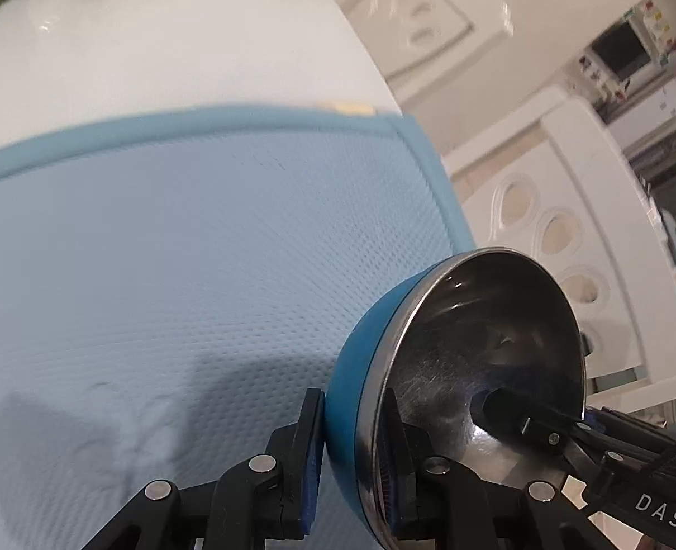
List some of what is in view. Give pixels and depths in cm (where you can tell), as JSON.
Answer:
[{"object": "light blue mat", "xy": [157, 273], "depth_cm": 19.9}, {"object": "white table", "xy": [157, 38]}, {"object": "bowl", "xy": [475, 363], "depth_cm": 14.1}]

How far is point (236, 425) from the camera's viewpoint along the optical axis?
18.6 centimetres

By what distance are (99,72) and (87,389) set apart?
0.310 m

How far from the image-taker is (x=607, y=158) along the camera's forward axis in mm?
261

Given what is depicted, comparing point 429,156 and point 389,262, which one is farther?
point 429,156

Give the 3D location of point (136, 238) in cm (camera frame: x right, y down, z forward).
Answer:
(-13.4, -2.7, 20.0)

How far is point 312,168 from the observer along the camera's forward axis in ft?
0.892

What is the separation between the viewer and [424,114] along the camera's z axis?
473 mm

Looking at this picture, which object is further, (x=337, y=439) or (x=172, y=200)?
(x=172, y=200)

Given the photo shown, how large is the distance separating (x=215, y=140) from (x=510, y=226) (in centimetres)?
32.8

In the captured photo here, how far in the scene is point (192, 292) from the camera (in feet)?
0.669

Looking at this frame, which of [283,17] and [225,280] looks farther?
[283,17]

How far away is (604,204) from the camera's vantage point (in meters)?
0.275

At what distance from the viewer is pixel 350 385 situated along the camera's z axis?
3.60 inches

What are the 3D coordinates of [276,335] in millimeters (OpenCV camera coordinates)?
(-40, 38, 215)

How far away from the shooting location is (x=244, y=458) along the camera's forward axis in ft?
0.590

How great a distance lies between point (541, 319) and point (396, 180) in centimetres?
20.2

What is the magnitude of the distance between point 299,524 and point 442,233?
27.8cm
